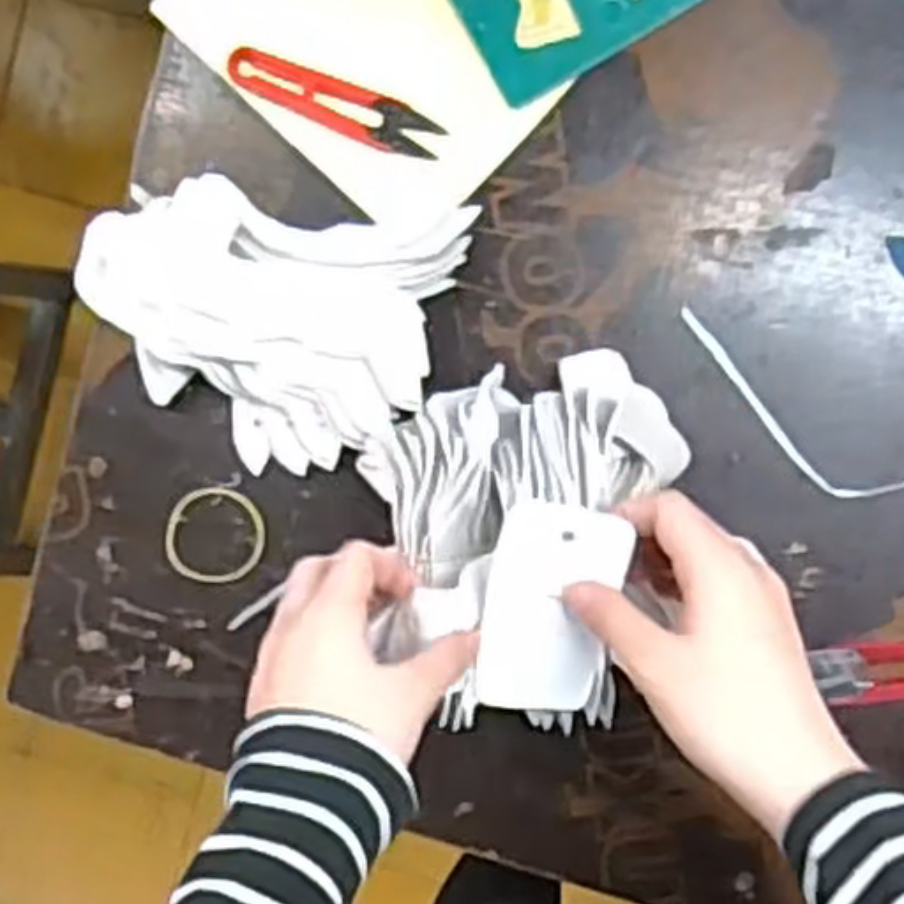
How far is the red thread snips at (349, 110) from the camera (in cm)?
57.5
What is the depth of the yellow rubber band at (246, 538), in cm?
61.1
